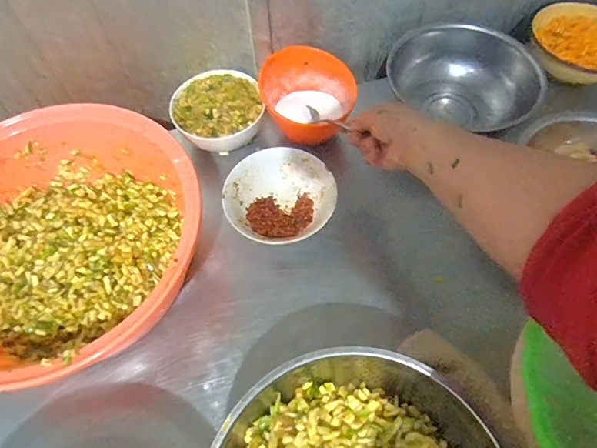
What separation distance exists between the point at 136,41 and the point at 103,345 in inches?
15.77

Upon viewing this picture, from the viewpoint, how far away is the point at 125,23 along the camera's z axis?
0.550m

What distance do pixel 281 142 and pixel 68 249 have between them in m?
0.349

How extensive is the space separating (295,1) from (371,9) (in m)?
0.123

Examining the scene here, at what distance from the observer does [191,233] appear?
1.488 ft

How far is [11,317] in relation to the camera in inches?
19.32

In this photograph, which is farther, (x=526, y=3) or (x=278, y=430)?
(x=526, y=3)

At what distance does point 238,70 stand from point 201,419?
48.8cm

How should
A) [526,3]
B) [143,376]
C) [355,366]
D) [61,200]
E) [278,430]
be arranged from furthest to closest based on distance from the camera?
1. [526,3]
2. [61,200]
3. [143,376]
4. [355,366]
5. [278,430]

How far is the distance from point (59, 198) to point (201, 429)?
14.17 inches

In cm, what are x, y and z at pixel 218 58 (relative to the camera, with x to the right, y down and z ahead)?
(-11.9, -24.8, 64.1)

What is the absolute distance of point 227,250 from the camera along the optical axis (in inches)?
22.48

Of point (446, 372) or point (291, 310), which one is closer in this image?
point (446, 372)

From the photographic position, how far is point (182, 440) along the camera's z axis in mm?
468

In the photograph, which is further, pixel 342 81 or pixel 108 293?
pixel 342 81

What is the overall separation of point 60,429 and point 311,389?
0.920 ft

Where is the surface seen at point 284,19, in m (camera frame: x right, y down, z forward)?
(-0.021, -0.299, 0.629)

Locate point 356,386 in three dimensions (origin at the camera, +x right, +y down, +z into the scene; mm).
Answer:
(57, 160, 423)

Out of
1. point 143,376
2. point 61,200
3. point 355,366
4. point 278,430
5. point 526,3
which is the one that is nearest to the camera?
point 278,430

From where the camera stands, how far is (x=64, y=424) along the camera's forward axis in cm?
46.2

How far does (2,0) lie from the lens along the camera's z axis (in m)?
0.489

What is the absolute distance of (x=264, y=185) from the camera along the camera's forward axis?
600 mm

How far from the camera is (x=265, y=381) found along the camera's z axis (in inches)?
14.70
